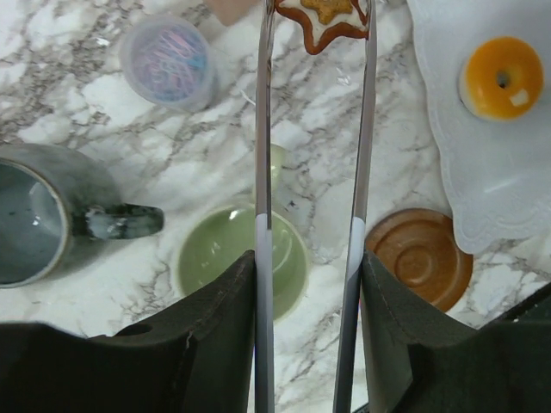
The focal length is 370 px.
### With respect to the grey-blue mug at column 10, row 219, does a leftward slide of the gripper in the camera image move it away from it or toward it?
Toward it

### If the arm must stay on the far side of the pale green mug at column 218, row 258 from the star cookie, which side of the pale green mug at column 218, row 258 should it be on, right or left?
Left

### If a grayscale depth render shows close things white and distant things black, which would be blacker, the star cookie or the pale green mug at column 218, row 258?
The pale green mug

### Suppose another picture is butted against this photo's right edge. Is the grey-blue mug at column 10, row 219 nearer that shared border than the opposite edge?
No

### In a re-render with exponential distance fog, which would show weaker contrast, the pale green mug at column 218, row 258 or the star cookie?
The pale green mug

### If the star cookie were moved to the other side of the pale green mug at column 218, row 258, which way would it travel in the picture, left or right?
Left

